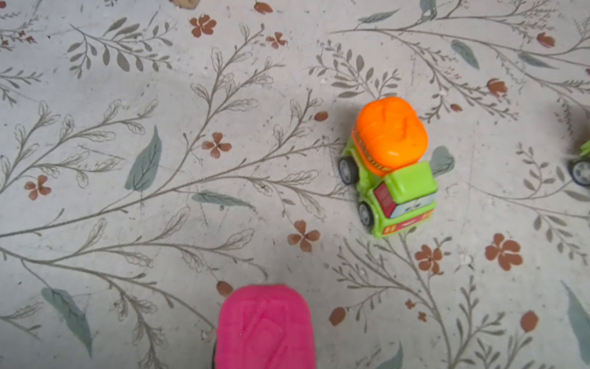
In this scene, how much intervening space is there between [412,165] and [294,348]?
91mm

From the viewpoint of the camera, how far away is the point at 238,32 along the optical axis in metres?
0.21

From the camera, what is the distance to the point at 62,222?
0.487 feet

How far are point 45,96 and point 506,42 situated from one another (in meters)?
0.27

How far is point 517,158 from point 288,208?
0.12m

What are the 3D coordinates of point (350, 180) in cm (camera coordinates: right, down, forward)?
(2.6, -0.1, 16.7)

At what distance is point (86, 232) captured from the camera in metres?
0.15

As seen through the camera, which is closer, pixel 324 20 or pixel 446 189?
pixel 446 189

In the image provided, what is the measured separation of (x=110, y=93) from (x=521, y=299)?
0.22 meters

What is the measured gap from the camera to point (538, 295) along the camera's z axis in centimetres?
16.0

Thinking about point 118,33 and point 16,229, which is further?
point 118,33

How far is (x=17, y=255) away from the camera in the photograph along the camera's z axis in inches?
5.51

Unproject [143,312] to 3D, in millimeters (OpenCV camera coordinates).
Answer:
(-64, 50, 137)

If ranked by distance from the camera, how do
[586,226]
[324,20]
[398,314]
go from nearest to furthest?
[398,314]
[586,226]
[324,20]

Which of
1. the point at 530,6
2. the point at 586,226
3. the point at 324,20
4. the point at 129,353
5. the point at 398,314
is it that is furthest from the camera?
the point at 530,6

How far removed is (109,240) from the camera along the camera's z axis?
148 millimetres

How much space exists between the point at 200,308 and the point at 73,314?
53 mm

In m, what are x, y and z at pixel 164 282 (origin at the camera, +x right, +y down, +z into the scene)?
(-0.057, 0.040, 0.143)

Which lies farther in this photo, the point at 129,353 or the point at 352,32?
the point at 352,32

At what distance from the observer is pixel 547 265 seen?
0.17 metres

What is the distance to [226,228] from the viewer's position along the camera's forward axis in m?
0.16

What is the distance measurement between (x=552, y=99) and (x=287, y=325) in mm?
208

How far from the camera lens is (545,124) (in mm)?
203
